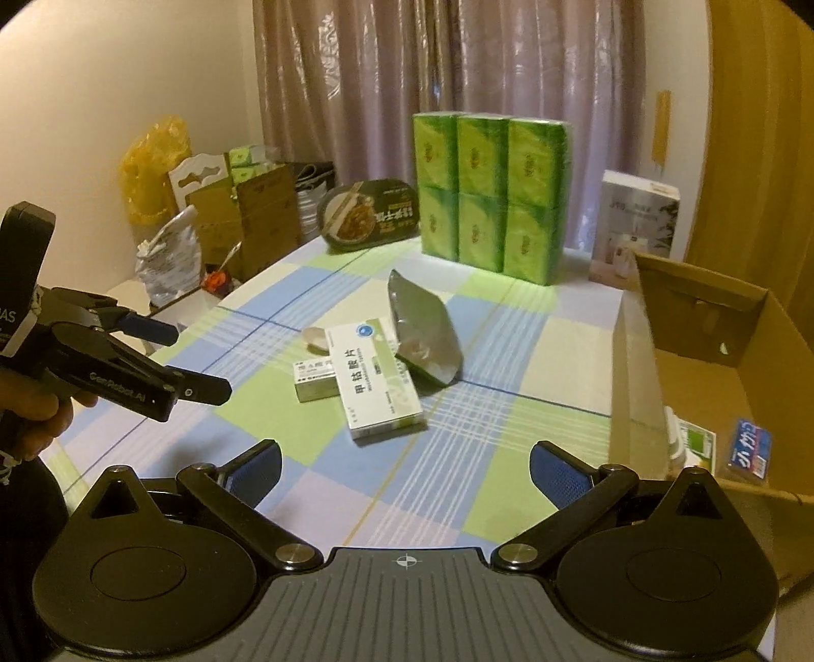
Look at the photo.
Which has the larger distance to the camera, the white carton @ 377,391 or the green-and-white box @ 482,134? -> green-and-white box
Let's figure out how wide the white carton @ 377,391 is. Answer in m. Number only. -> 0.069
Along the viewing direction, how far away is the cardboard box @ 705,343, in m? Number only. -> 0.393
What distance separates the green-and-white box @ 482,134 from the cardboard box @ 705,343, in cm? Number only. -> 43.5
